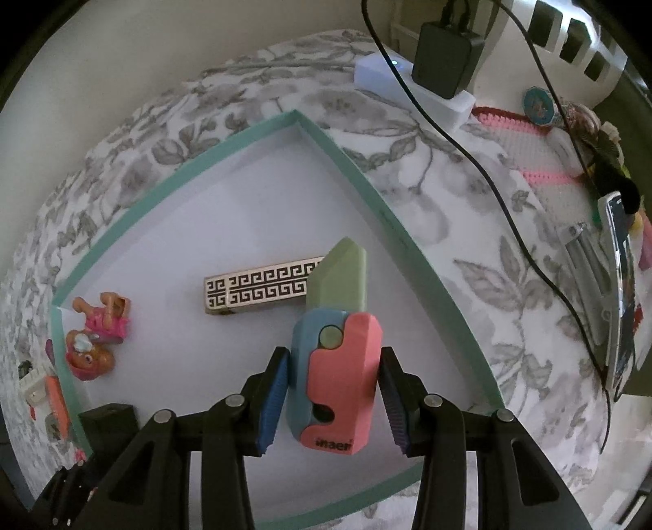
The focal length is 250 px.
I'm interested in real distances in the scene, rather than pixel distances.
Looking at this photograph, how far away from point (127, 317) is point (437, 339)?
210 mm

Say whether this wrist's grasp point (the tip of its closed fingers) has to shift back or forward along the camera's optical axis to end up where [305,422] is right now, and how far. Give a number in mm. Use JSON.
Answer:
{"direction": "back", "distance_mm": 34}

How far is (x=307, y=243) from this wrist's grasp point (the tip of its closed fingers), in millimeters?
67

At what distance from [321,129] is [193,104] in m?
0.202

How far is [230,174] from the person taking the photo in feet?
0.543

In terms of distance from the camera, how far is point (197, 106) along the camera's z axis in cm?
20.1

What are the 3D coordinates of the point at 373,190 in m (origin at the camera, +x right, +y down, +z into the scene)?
(0.023, -0.052, 0.125)

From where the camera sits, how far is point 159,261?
5.99 inches

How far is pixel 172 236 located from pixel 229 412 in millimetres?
145

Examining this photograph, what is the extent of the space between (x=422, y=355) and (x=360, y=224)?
3.36 inches

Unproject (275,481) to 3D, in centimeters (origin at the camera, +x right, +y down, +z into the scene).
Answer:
(-3.3, 11.6, 11.5)

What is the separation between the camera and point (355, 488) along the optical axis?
0.112 m

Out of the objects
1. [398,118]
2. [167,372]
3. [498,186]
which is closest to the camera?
[167,372]

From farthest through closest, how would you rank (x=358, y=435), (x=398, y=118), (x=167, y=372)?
(x=398, y=118), (x=167, y=372), (x=358, y=435)

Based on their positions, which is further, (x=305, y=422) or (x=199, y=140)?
(x=199, y=140)

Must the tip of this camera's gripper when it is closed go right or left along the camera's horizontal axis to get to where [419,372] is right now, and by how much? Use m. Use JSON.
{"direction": "right", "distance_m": 0.048}

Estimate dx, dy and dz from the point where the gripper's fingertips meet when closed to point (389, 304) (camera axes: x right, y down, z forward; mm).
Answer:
(31, -27, 8)

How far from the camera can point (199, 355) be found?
0.135 metres

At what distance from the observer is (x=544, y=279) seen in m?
0.136

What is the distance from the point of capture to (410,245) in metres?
0.121

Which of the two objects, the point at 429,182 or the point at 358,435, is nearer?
the point at 358,435

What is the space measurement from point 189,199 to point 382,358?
174 millimetres

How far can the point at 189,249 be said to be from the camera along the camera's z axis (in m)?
0.153

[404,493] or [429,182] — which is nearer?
[404,493]

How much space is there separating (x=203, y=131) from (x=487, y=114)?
0.973 feet

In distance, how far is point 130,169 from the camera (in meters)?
0.182

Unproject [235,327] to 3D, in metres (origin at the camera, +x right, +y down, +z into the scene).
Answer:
(-0.056, 0.024, 0.138)
